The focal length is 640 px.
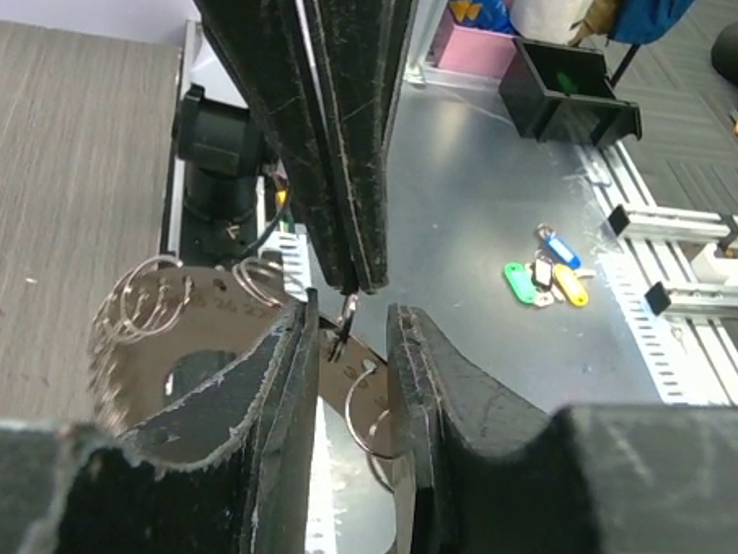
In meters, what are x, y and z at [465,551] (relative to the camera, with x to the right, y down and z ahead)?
(0.010, 0.028, 0.067)

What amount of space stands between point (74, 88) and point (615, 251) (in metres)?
0.621

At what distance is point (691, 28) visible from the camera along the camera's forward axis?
3254mm

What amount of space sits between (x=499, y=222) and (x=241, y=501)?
2.208 ft

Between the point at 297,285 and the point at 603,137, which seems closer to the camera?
the point at 297,285

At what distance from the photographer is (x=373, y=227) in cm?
12.4

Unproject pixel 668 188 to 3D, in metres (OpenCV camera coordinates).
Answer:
(1.075, -0.319, 2.264)

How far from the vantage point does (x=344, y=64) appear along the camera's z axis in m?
0.104

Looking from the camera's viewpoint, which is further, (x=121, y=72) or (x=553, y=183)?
(x=553, y=183)

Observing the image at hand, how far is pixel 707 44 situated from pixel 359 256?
12.143ft

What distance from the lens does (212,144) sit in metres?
0.496

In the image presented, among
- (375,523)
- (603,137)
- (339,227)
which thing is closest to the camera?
(339,227)

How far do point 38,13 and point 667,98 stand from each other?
2623mm

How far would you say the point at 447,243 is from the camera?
67.2 cm

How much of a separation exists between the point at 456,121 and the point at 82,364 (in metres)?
0.528

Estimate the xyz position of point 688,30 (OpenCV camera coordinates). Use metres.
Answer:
(1.663, -1.284, 3.224)

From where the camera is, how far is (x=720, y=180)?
2.409m

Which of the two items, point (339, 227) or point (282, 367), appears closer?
point (282, 367)

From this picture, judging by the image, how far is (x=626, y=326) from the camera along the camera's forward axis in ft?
2.183

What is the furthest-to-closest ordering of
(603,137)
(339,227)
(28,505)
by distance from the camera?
(603,137), (339,227), (28,505)

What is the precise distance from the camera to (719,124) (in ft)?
8.781

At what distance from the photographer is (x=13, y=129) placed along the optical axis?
0.603 meters

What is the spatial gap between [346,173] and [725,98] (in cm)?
328.8
